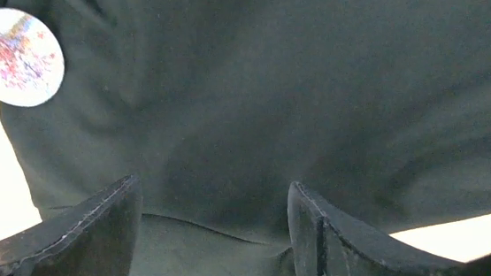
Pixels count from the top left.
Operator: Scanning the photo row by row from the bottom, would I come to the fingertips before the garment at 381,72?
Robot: Yes.
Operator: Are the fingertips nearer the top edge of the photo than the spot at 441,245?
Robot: Yes.
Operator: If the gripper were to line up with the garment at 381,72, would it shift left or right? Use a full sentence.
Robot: From the hand's current position, the garment at 381,72 is to the right.
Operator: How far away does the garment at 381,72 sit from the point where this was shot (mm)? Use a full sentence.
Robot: From the viewpoint of this photo, the garment at 381,72 is 157 mm away.
